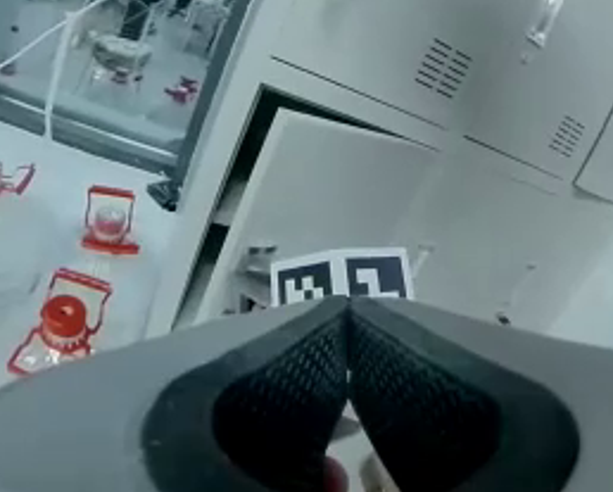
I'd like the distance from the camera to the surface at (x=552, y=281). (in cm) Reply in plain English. The surface at (x=552, y=281) lies at roughly 72.7 cm from the camera.
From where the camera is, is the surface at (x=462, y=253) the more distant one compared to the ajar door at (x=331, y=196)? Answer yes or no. yes
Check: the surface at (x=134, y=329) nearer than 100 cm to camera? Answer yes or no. yes
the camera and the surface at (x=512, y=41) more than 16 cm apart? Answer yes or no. yes
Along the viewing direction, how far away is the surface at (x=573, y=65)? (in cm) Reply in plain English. The distance between the lens and the surface at (x=573, y=65) is 41.1 cm.
